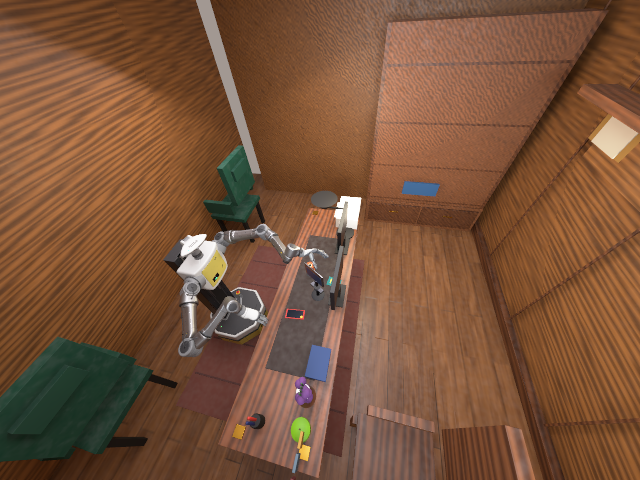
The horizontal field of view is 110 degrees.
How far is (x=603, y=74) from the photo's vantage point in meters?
1.664

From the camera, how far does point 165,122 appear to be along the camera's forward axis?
2400 millimetres

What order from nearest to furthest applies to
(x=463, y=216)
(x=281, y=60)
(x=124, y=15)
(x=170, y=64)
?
(x=124, y=15) < (x=170, y=64) < (x=281, y=60) < (x=463, y=216)

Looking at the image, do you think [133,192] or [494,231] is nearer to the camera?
[133,192]

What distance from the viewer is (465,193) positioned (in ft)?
9.335

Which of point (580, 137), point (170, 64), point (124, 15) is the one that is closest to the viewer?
point (580, 137)

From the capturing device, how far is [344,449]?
1820mm

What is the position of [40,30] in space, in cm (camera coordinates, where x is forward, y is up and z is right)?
(146.2, 136.5, -182.1)

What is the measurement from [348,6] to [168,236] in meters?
3.074

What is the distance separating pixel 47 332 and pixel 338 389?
92.80 inches

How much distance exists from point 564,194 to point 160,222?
12.663 feet

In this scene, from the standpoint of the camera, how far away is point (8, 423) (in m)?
1.090

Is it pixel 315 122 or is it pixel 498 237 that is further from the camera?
pixel 315 122

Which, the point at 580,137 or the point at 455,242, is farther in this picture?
the point at 455,242

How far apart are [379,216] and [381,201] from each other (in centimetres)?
26.9

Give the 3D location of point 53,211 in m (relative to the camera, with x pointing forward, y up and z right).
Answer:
(1.632, 0.207, -1.938)

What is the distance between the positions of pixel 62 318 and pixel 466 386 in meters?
3.444

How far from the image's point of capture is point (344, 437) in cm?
186.8

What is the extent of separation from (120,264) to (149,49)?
6.796 ft

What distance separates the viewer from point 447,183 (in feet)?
9.181

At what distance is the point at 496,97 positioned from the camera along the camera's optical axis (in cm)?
206.9

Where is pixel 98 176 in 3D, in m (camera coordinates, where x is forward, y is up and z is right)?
(1.873, 0.530, -1.850)

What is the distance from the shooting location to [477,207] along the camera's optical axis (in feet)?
9.696
